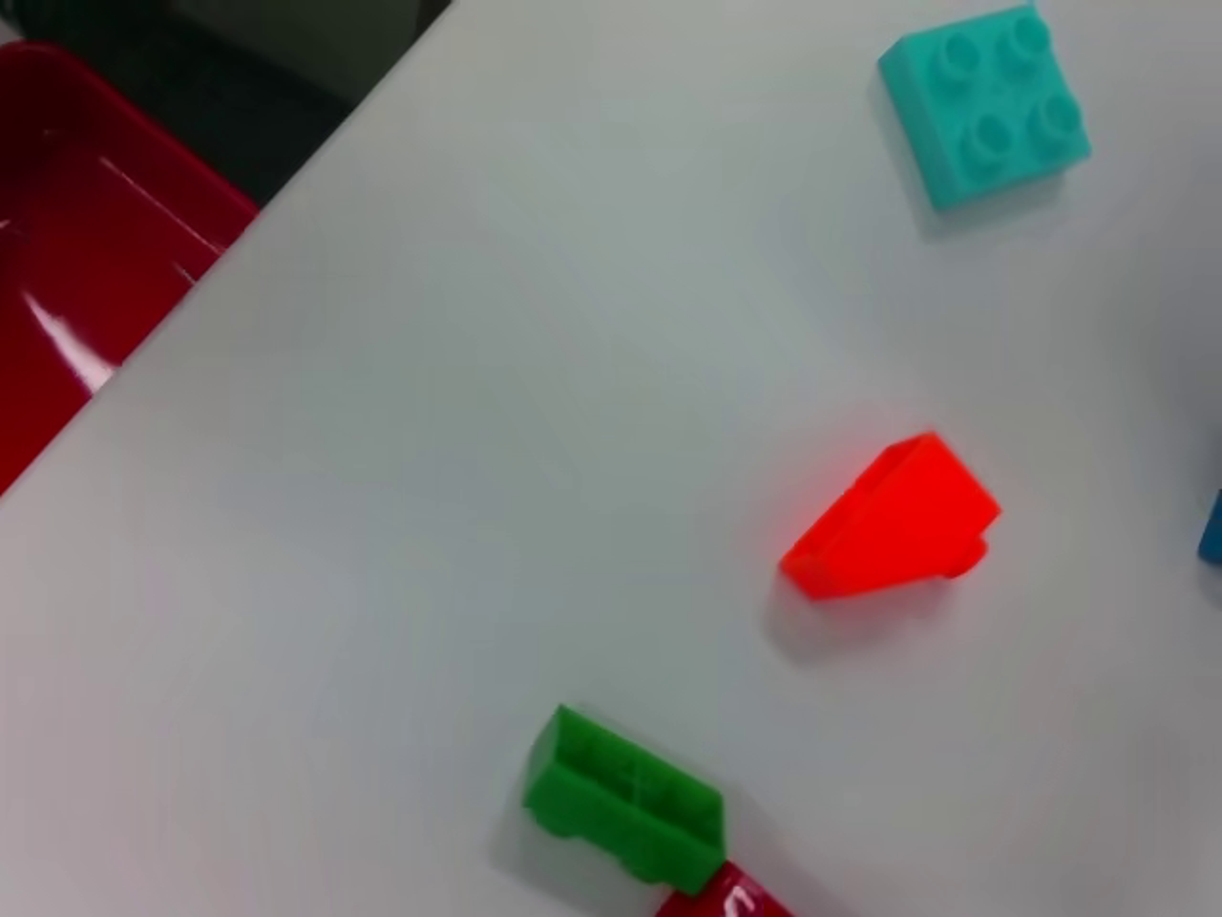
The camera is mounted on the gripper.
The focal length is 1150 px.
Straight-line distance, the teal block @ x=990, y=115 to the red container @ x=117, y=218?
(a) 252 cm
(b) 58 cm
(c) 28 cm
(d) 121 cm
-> b
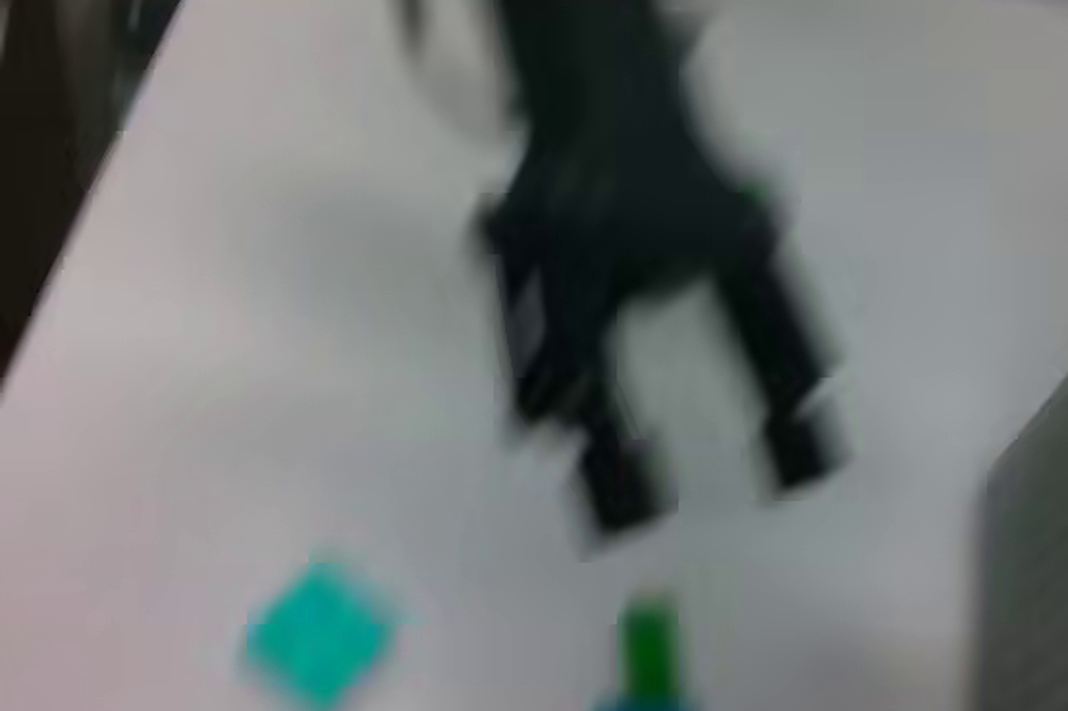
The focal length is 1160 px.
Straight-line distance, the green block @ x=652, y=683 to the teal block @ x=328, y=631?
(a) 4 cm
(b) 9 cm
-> b
